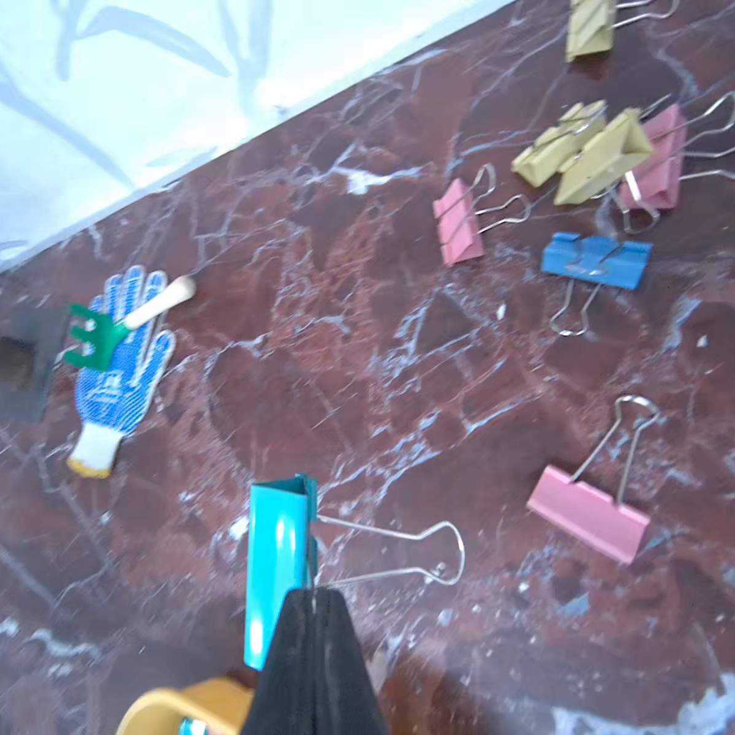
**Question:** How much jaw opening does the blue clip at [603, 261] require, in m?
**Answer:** 0.027 m.

